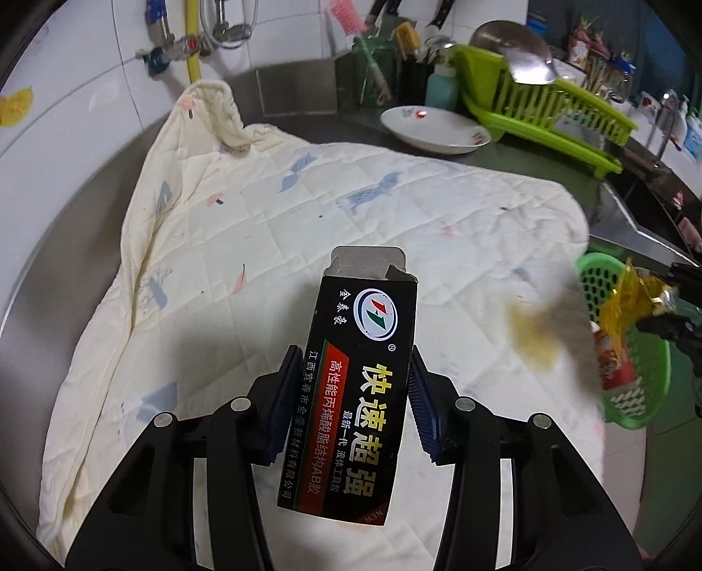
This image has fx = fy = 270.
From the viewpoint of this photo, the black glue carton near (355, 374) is 0.10 metres away.
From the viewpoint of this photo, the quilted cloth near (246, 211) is 0.28 metres away.
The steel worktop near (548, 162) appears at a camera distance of 0.39 metres.
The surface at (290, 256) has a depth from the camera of 0.24 metres.
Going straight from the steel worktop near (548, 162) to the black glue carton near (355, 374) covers 0.55 metres.
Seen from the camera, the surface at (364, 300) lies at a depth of 0.12 metres.
